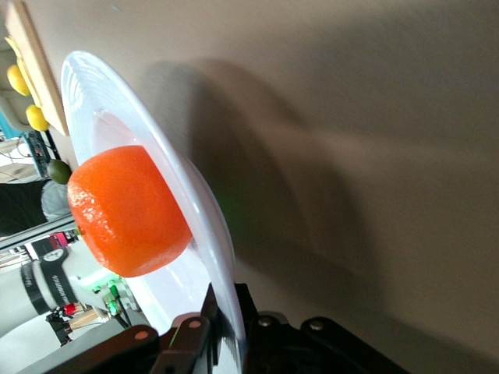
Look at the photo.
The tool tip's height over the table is 1.1 inches.
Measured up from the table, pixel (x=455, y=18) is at 0.0 inches.
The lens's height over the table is 3.4 inches.
